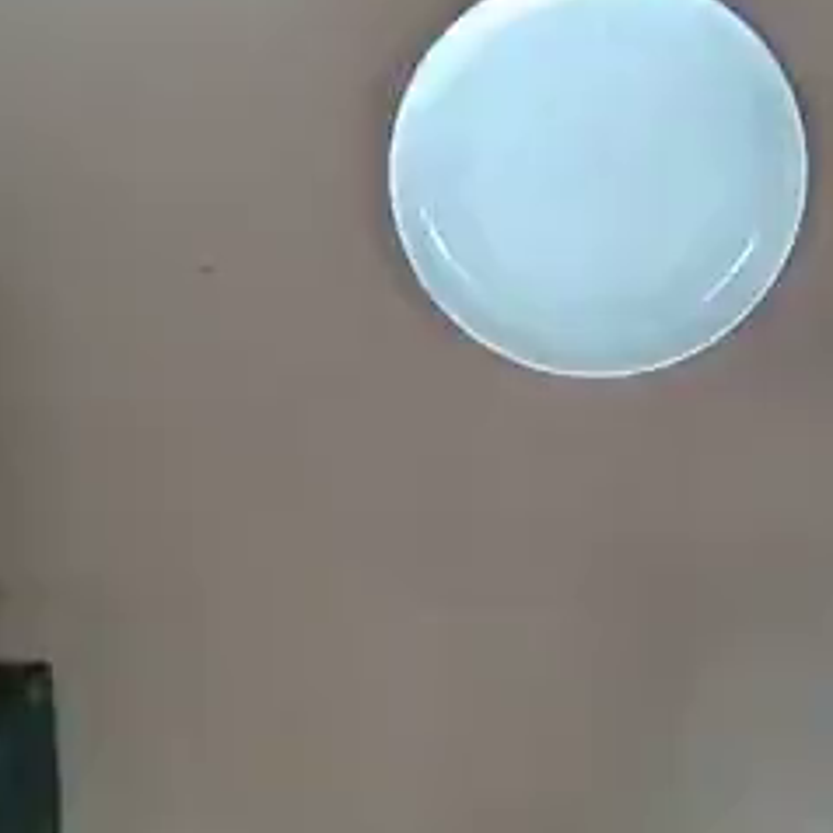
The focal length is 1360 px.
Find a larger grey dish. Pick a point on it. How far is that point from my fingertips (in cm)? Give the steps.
Where the fingertips would meet: at (462, 691), depth ~ 15.6 cm
Larger grey dish: at (603, 166), depth ~ 61.0 cm
Forward = object depth - fingertip depth = 61.0 - 15.6 = 45.4 cm
Right of the fingertips ~ 3.9 cm
Down from the fingertips ~ -8.8 cm
Total distance = sqrt(forward**2 + right**2 + down**2) = sqrt(45.4**2 + 3.9**2 + (-8.8)**2) = 46.4 cm
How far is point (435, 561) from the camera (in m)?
0.66
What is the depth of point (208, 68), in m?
0.61
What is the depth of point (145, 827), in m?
0.69
